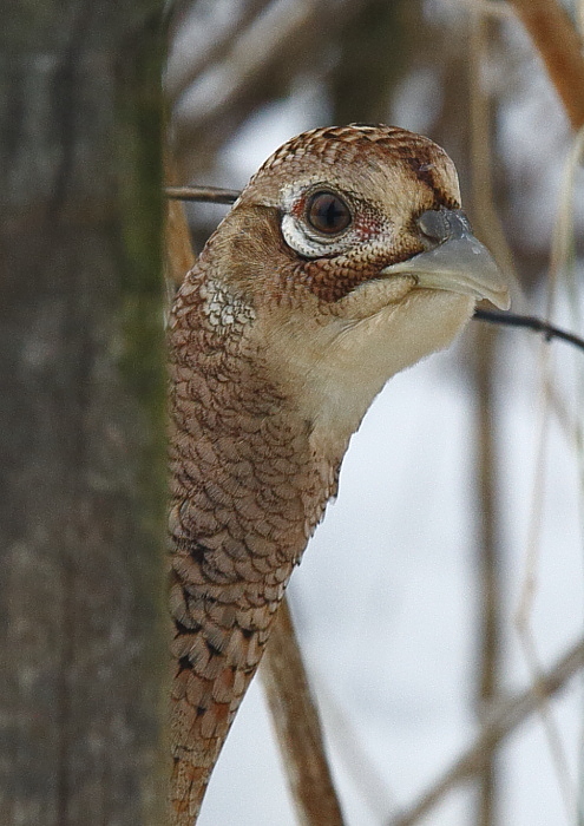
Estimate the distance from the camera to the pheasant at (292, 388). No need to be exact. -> about 43 cm
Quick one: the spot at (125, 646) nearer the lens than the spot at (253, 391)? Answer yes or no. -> yes
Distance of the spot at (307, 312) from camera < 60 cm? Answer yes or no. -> yes
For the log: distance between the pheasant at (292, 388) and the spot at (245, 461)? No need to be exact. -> about 2 cm
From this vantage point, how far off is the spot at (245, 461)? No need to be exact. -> about 43 cm
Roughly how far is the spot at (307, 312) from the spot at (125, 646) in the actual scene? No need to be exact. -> about 13 cm
